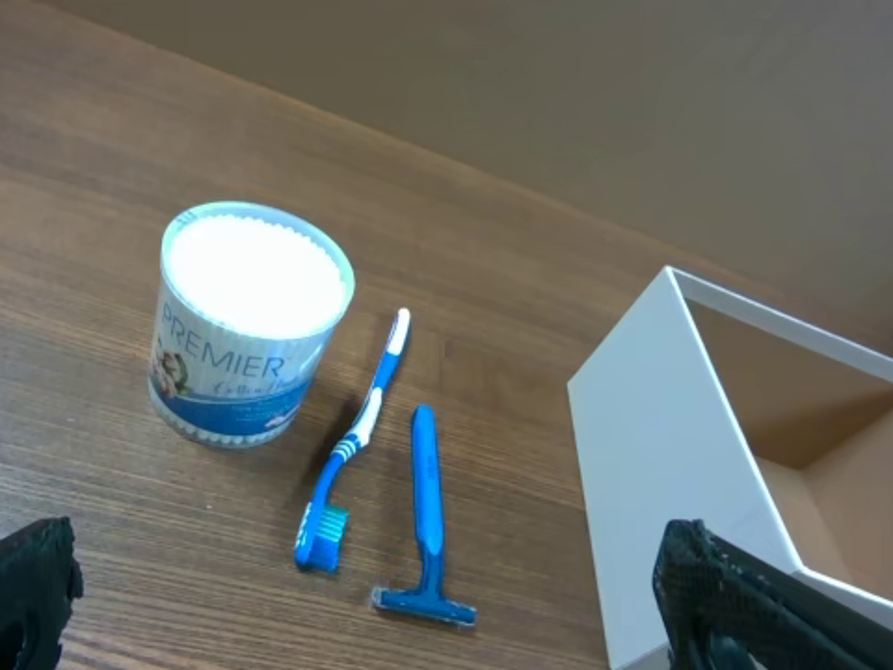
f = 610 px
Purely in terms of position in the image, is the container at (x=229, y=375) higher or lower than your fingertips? Higher
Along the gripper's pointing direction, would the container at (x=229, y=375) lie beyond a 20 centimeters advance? Nope
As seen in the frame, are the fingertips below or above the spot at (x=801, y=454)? Below
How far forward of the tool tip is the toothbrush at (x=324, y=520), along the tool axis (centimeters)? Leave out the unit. 12.4
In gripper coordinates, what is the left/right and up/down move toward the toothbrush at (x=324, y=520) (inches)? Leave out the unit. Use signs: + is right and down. [-0.8, 4.3]
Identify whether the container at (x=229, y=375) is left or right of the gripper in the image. left
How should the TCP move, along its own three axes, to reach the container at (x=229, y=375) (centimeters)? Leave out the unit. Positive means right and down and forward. [-5.5, 4.7, 13.7]
